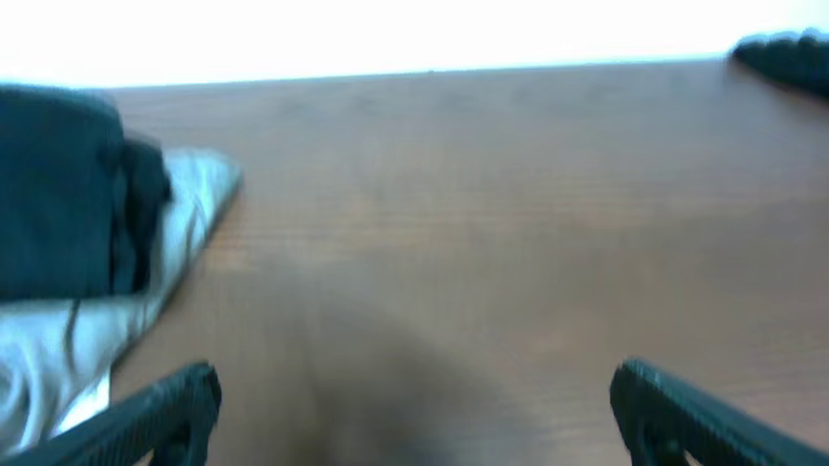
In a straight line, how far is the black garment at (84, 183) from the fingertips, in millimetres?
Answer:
approximately 242 mm
